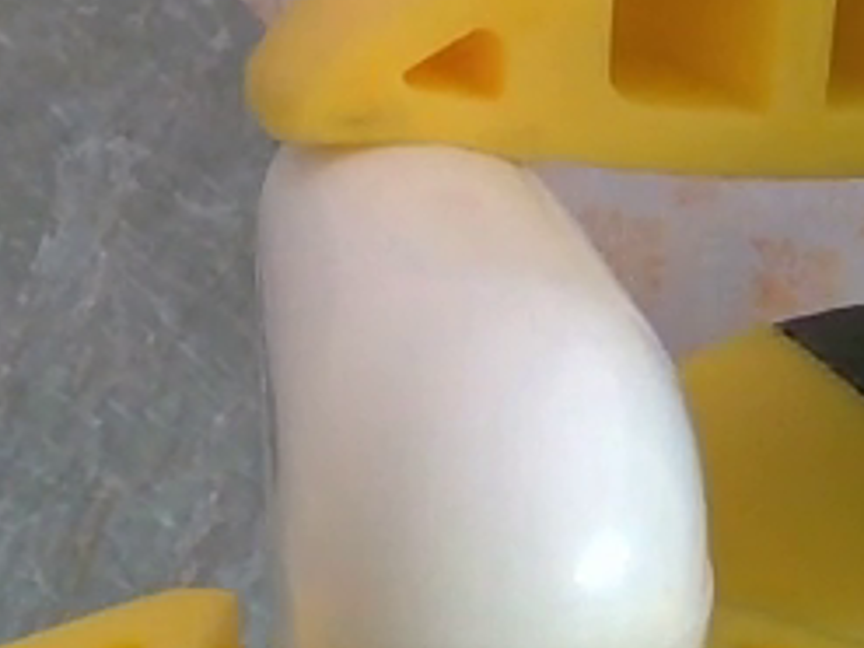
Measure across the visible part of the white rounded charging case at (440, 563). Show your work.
True size ≈ 2.1 cm
Endpoints: (286, 574), (704, 546)
Size in the image = √((704 − 286)² + (574 − 546)²) = 419 px
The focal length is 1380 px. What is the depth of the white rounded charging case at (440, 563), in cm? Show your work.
Distance from the camera = focal length × true size ÷ size in the image = 1380 × 2.1 ÷ 419 = 6.9 cm
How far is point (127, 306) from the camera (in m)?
0.527
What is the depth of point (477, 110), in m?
0.087
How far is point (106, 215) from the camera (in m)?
0.550
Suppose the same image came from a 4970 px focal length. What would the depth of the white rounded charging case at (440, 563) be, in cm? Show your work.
Distance from the camera = focal length × true size ÷ size in the image = 4970 × 2.1 ÷ 419 = 24.9 cm
